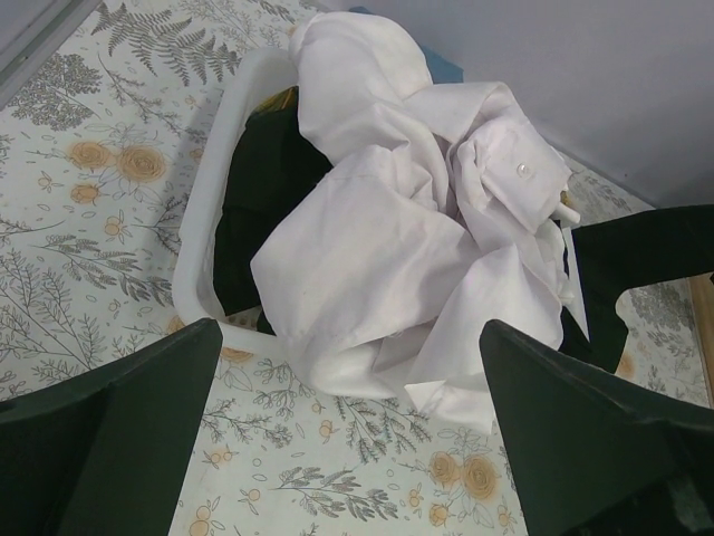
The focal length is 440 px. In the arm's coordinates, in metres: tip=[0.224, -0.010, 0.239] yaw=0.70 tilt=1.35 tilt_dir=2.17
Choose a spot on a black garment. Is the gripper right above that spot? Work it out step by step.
Black garment: at (262, 189)
Spot straight below the gripper: (230, 416)
Error right in the image: about -0.014 m (measured in the arm's xy plane; from this camera angle, the point appears right of the landing spot)
Error up in the image: about 0.134 m
Image right, in the arm's axes = (cos(yaw), sin(yaw)) = (cos(0.70), sin(0.70)) = (0.765, 0.644)
Image up, in the arm's axes = (-sin(yaw), cos(yaw)) = (-0.644, 0.765)
Move = error right * image right + error up * image up = -0.014 * (0.765, 0.644) + 0.134 * (-0.644, 0.765) = (-0.097, 0.093) m
Target = tip + move = (0.224, -0.010) + (-0.097, 0.093) = (0.127, 0.083) m
Length of the move = sqrt((-0.097)^2 + 0.093^2) = 0.134 m
Lined up (within 0.02 m)? 0.134 >= 0.02, so no
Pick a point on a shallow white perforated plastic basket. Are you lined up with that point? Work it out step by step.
Shallow white perforated plastic basket: at (206, 262)
Spot straight below the gripper: (230, 416)
Error right in the image: about -0.041 m
Error up in the image: about 0.084 m
Image right, in the arm's axes = (cos(yaw), sin(yaw)) = (cos(0.70), sin(0.70)) = (0.765, 0.644)
Image up, in the arm's axes = (-sin(yaw), cos(yaw)) = (-0.644, 0.765)
Move = error right * image right + error up * image up = -0.041 * (0.765, 0.644) + 0.084 * (-0.644, 0.765) = (-0.085, 0.038) m
Target = tip + move = (0.224, -0.010) + (-0.085, 0.038) = (0.139, 0.028) m
Length of the move = sqrt((-0.085)^2 + 0.038^2) = 0.093 m
Lined up (within 0.02 m)? 0.093 >= 0.02, so no
